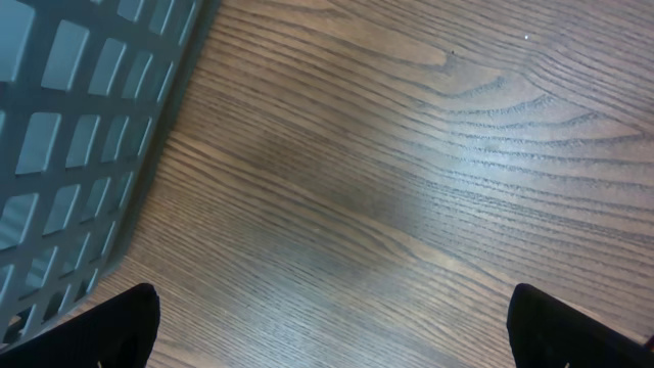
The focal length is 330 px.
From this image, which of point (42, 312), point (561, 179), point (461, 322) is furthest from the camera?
point (461, 322)

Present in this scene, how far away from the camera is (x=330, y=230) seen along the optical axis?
244 mm

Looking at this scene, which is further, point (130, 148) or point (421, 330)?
point (421, 330)

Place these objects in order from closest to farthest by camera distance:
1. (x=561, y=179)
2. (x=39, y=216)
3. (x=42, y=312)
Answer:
(x=39, y=216)
(x=42, y=312)
(x=561, y=179)

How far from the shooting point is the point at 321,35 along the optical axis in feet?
0.749

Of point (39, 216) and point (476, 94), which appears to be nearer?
point (39, 216)

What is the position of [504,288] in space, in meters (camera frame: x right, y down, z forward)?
(0.124, 0.073, 0.233)

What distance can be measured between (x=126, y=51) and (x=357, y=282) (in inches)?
7.99

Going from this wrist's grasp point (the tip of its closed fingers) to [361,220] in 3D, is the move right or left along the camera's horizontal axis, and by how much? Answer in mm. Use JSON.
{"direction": "right", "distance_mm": 24}

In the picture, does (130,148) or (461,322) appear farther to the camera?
(461,322)

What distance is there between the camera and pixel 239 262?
0.843ft

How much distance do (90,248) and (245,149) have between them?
12.1 cm

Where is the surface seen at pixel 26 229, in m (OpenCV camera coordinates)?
(-0.142, 0.021, 0.154)

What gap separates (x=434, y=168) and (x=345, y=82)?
0.085 m

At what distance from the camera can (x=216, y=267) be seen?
0.854 ft

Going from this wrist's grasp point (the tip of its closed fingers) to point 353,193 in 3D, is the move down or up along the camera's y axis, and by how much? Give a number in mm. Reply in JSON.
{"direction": "up", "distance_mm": 28}

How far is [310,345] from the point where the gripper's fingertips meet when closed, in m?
0.187

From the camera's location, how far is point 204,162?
9.86 inches

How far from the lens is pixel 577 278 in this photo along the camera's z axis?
0.225 metres

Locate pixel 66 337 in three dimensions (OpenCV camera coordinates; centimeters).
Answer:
(-5.4, 3.1, 6.7)

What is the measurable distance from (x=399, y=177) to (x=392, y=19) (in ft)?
0.348

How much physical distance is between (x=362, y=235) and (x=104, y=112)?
174 mm

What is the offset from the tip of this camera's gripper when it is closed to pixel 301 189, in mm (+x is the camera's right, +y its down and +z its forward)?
(-19, -30, 148)

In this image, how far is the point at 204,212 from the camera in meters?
0.256

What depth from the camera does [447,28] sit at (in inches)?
8.55

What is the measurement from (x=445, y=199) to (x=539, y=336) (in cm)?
16.1

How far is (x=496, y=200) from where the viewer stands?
0.743ft
